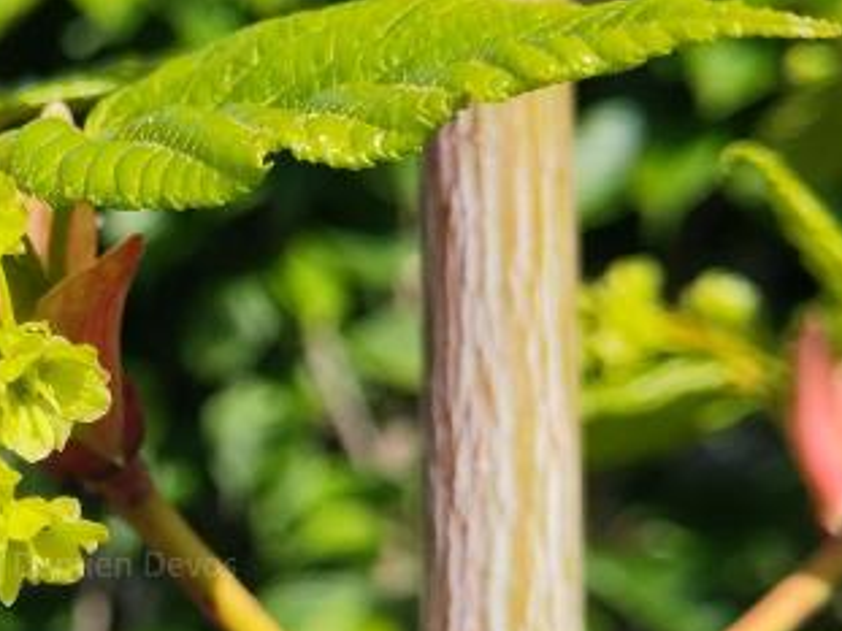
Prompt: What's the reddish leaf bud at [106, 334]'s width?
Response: 0.6 cm

